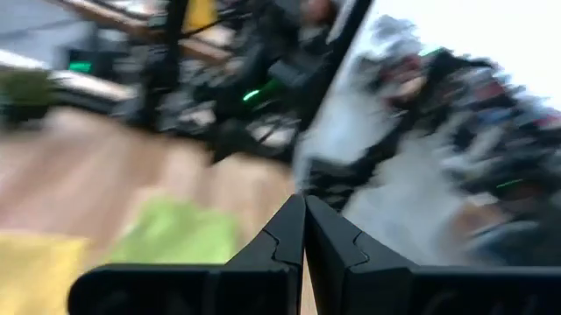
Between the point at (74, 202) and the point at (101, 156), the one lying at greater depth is the point at (101, 156).
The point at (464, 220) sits 292.8 cm from the camera.
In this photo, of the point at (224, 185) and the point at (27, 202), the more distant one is the point at (224, 185).
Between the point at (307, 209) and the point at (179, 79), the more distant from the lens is the point at (179, 79).
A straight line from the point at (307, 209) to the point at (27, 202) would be 46.9 cm long.
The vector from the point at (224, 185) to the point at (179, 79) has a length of 26.1 cm.
